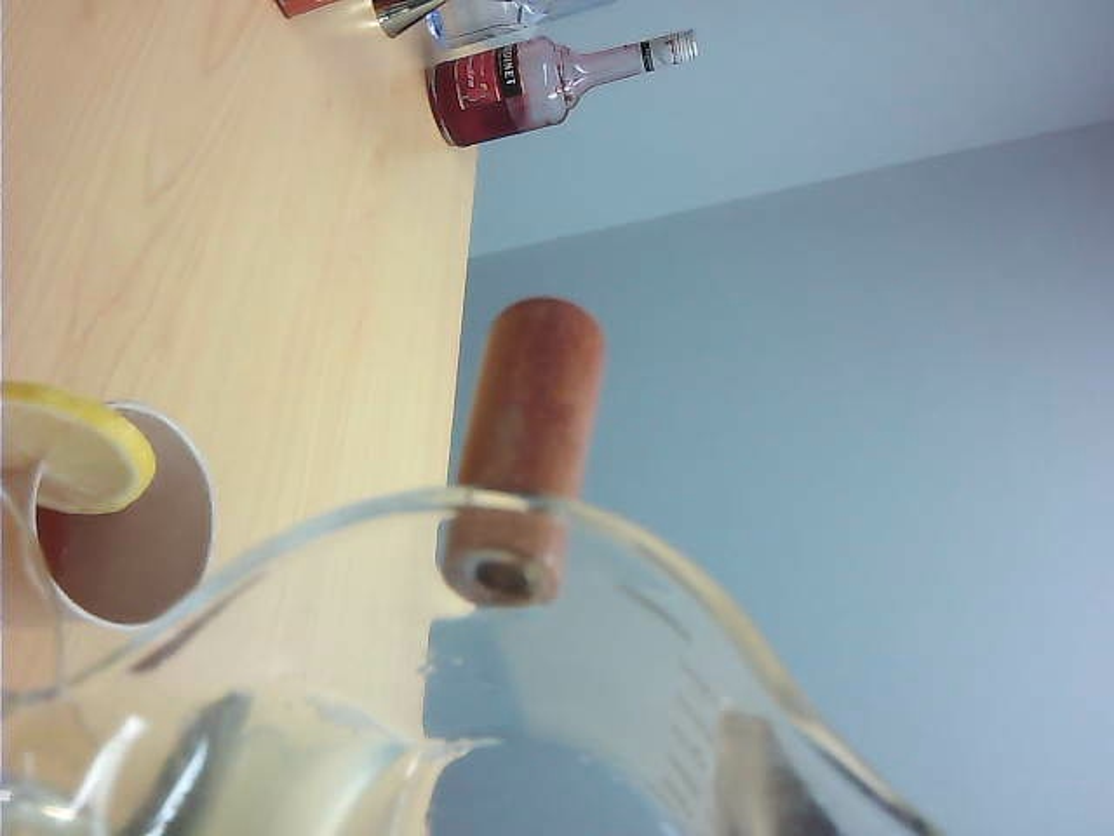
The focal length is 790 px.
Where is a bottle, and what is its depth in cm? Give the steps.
Pixel: (516, 87)
Endpoints: (432, 110), (694, 41)
Size in the image = sqrt((694 - 432)^2 + (110 - 41)^2) = 271 px
Actual size ≈ 27.4 cm
Distance from the camera = focal length * actual size / size in the image = 790 * 27.4 / 271 = 79.9 cm
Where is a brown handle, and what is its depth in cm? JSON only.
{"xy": [531, 418], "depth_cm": 10.2}
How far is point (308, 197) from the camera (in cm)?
57.4
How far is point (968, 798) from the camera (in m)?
1.269
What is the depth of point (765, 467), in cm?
168.8
